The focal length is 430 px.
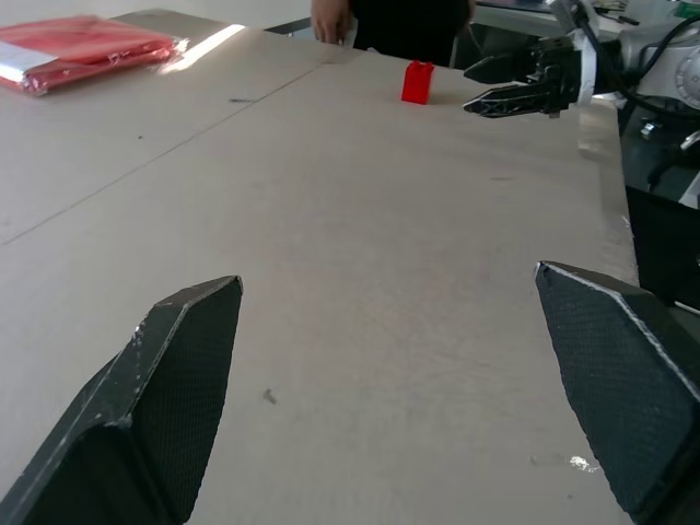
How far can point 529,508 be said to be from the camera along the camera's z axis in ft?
0.571

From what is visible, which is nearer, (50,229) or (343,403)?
(343,403)

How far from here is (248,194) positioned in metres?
0.350

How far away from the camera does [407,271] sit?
287 mm

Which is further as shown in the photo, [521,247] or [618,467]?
[521,247]

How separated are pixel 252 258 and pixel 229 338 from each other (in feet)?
0.655

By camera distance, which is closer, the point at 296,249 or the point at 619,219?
the point at 296,249

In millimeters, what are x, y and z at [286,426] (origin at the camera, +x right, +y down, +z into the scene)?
(-30, 74, 197)

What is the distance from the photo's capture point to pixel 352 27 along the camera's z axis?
859mm

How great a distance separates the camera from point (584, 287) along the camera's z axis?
0.270 ft

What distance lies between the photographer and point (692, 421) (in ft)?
0.185

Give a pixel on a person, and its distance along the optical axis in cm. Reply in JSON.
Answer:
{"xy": [394, 22], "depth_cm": 86.4}

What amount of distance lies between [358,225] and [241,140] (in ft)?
0.585

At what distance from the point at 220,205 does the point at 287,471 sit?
0.219 m

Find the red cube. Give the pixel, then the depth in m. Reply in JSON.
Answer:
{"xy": [417, 82], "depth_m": 0.511}

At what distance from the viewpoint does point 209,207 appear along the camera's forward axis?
1.092ft

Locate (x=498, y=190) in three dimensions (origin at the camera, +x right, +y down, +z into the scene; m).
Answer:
(0.128, -0.064, 0.374)

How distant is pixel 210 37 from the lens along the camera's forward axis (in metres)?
0.741

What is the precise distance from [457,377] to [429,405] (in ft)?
0.077
